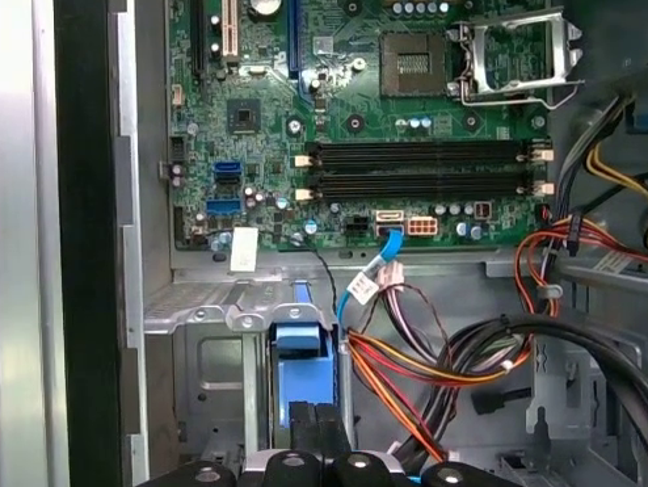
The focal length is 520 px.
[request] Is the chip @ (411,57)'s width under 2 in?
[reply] Yes
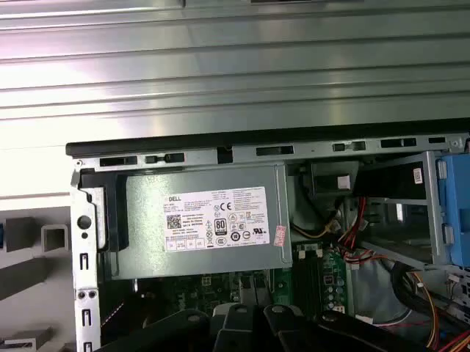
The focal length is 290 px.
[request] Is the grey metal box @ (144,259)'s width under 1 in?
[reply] No
